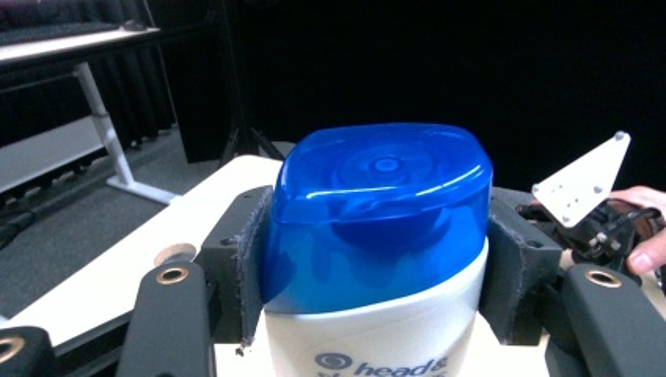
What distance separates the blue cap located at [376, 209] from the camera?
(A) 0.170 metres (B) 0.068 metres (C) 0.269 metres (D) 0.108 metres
B
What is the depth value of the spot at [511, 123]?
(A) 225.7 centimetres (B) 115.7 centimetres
B
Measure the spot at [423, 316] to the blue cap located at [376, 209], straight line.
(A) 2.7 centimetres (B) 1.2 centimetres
A
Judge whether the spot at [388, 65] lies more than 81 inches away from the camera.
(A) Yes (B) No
B
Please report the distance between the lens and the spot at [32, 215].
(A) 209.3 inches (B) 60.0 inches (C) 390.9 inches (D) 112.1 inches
B
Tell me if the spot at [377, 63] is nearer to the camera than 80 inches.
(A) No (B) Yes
B
